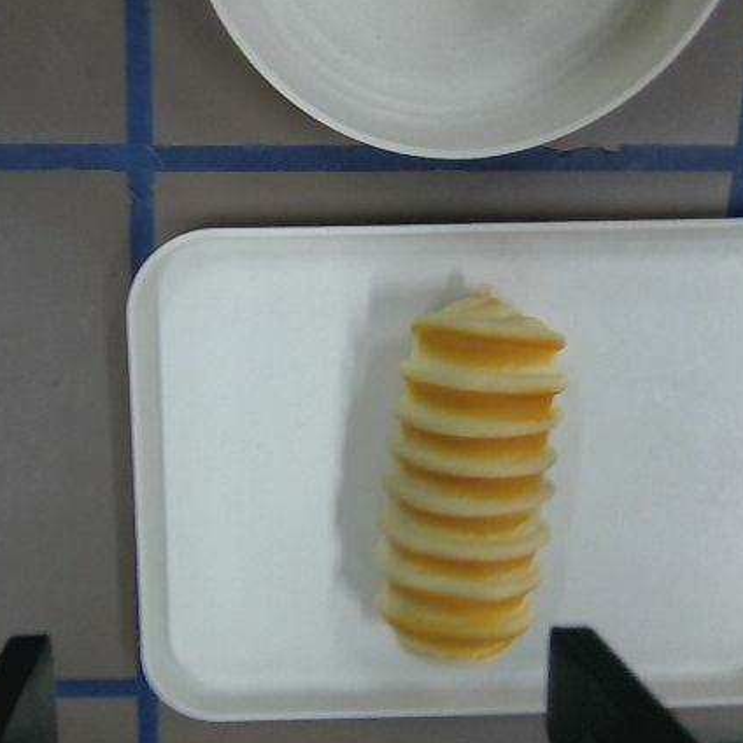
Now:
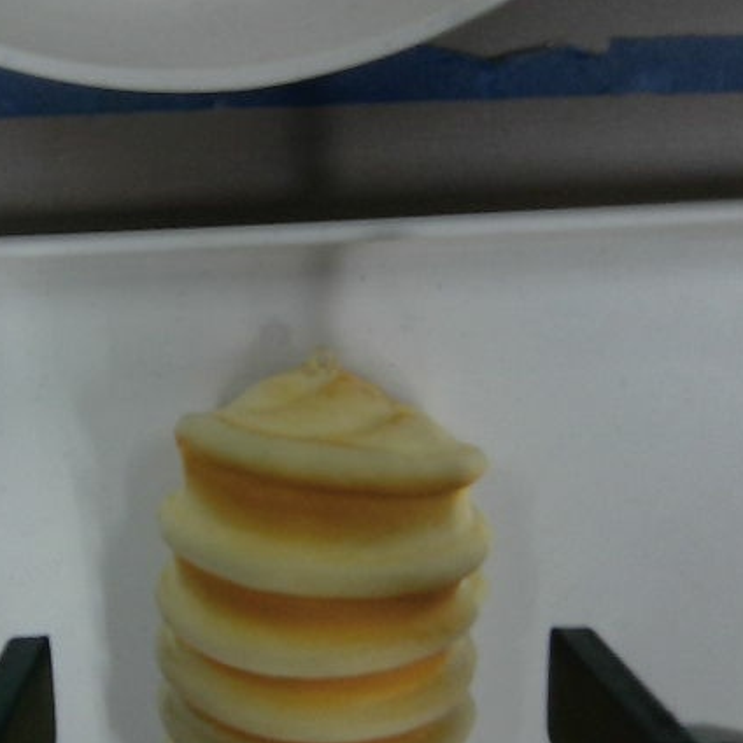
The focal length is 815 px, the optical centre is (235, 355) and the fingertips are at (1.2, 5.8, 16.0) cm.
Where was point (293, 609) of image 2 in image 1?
[479, 401]
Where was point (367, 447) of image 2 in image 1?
[514, 323]
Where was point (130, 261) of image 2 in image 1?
[392, 241]
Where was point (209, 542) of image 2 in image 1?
[437, 371]
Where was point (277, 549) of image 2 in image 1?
[473, 370]
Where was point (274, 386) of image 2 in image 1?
[462, 302]
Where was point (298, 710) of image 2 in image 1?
[477, 459]
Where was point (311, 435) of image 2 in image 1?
[488, 318]
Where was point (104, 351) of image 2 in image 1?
[370, 287]
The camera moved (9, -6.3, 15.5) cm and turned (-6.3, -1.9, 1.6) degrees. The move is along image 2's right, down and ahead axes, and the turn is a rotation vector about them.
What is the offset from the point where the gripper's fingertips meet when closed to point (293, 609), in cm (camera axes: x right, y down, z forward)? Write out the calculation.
Match in image 1: (479, 401)
Lens distortion: small
Corrected for the turn = (479, 401) rotated by (6.3, 1.9, -1.6) degrees = (509, 304)
Shift in y = 304 - 609 = -305 px
Pixels from centre = 304 - 355 = -51 px
Depth = (focal length * move down - pixels from centre * move ahead) / shift = (815 * (-6.3) - (-51) * 15.5) / (-305) = (-5134.5 - (-790.5)) / (-305) = -4344 / (-305) = 14.2 cm
Right of the camera = (x - centre x) * depth / focal length = (293 - 235) * 14.2 / 815 = 1.0 cm
Down from the camera = (y - centre y) * depth / focal length = (609 - 355) * 14.2 / 815 = 4.4 cm
From the fingertips = (right, down, depth) - fingertips = (1.0, 4.4, 14.2) - (1.2, 5.8, 16.0) = (-0.2, -1.4, -1.8) cm
Is that point where the fingertips would close? maybe
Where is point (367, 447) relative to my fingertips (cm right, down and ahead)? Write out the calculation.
Match in image 1: (514, 323)
Lens distortion: small
Corrected for the turn = (514, 323) rotated by (6.3, 1.9, -1.6) degrees = (546, 223)
Shift in y = 223 - 447 = -224 px
Pixels from centre = 223 - 355 = -132 px
Depth = (focal length * move down - pixels from centre * move ahead) / shift = (815 * (-6.3) - (-132) * 15.5) / (-224) = (-5134.5 - (-2046)) / (-224) = -3088.5 / (-224) = 13.8 cm
Right of the camera = (x - centre x) * depth / focal length = (367 - 235) * 13.8 / 815 = 2.2 cm
Down from the camera = (y - centre y) * depth / focal length = (447 - 355) * 13.8 / 815 = 1.6 cm
From the fingertips = (right, down, depth) - fingertips = (2.2, 1.6, 13.8) - (1.2, 5.8, 16.0) = (1.0, -4.2, -2.2) cm
Is that point where the fingertips would close? no
